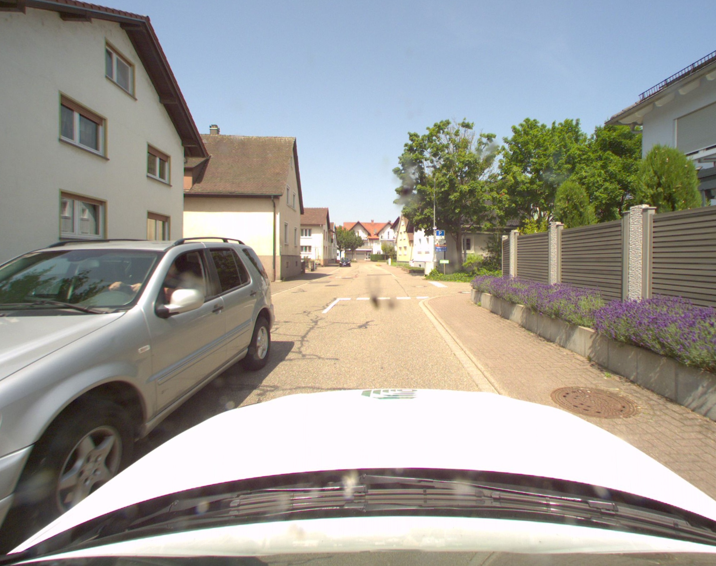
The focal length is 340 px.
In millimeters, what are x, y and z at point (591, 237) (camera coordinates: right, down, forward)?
(3987, -750, 5513)

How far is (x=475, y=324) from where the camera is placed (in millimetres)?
7401

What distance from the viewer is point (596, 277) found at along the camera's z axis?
17.9 feet

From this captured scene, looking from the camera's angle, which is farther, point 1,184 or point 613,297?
point 1,184

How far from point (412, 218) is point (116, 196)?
17083 millimetres

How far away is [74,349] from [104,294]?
2329 mm

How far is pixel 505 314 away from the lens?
26.0 ft

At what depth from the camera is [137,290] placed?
416cm

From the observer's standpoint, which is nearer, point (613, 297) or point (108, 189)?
point (613, 297)

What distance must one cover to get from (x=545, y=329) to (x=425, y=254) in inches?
1158

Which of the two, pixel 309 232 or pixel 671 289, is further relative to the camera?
pixel 309 232

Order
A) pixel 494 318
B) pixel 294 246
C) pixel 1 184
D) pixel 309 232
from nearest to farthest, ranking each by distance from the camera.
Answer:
pixel 494 318 < pixel 1 184 < pixel 294 246 < pixel 309 232

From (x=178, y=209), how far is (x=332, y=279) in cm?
1037

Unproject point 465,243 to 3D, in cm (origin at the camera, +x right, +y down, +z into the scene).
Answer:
(855, -310, 2648)

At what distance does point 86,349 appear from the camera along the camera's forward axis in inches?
87.6

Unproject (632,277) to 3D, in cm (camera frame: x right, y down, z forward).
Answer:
(389, -8, 458)

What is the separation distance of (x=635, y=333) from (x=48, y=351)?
16.3ft

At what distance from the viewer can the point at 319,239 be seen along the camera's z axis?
51337 millimetres

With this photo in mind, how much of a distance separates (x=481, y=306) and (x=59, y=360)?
944cm

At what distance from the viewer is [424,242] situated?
34.8 meters

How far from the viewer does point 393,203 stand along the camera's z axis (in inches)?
1028

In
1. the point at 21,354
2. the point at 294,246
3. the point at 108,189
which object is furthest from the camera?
the point at 294,246

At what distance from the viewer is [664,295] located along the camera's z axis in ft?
13.1
